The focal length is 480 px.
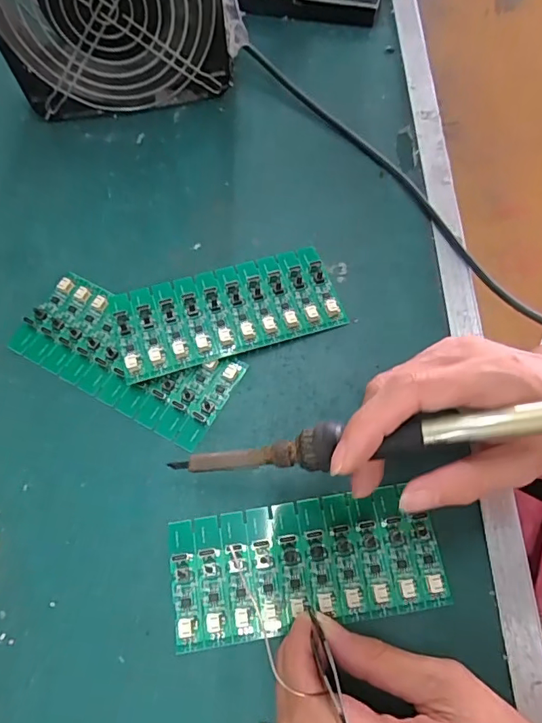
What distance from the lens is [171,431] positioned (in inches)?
10.97

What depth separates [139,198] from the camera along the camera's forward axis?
35.5 centimetres

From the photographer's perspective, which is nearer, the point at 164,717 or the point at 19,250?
the point at 164,717

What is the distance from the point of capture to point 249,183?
357mm

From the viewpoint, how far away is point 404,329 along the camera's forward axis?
0.994ft

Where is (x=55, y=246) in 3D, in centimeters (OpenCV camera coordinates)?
(-14.7, -7.6, 33.7)

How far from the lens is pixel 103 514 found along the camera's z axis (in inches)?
10.22

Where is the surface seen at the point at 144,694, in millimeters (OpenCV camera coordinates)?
(-61, 162, 224)

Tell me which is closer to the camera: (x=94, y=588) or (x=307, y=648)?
(x=307, y=648)

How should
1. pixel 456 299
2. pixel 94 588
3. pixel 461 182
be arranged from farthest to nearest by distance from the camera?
pixel 461 182
pixel 456 299
pixel 94 588

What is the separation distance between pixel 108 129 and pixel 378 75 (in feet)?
0.705

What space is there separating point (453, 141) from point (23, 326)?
55.54 inches

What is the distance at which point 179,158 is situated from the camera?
365mm

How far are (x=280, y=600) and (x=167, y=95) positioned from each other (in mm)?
361

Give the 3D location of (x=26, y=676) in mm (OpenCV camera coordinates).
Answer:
(-119, 155, 228)

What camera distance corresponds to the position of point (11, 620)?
0.783 ft

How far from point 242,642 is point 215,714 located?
0.109 ft

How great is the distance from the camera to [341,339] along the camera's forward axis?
0.301 m

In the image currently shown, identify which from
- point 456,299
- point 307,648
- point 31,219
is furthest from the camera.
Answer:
point 31,219

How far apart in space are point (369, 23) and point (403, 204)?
7.48 inches

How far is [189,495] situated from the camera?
0.864 ft

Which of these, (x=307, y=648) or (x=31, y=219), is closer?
(x=307, y=648)

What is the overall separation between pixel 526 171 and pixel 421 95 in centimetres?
123.6
